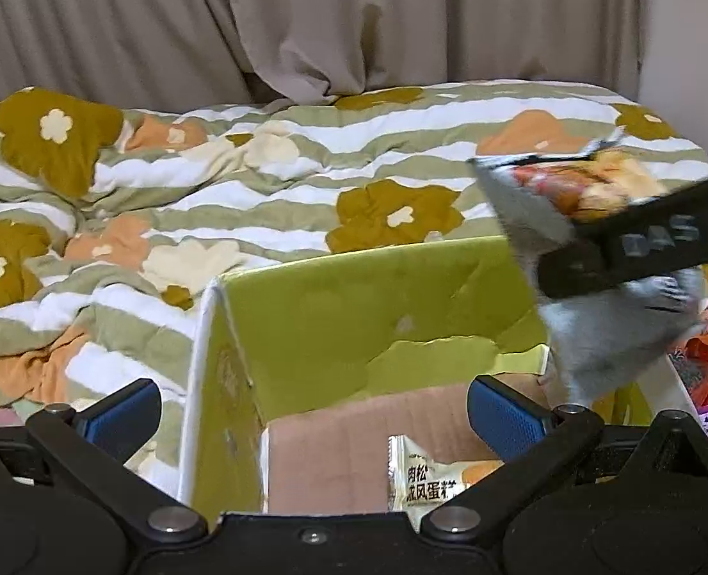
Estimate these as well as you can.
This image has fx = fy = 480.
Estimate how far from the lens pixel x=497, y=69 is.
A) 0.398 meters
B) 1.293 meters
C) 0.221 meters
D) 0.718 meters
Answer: B
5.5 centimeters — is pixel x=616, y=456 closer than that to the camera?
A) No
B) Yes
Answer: A
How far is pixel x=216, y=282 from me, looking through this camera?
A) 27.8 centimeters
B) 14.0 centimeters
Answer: A
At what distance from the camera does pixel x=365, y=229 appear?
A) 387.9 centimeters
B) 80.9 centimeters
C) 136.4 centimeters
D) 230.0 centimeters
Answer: B
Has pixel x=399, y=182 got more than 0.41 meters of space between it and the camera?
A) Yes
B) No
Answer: A
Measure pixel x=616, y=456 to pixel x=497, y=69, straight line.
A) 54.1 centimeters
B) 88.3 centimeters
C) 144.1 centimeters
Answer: C
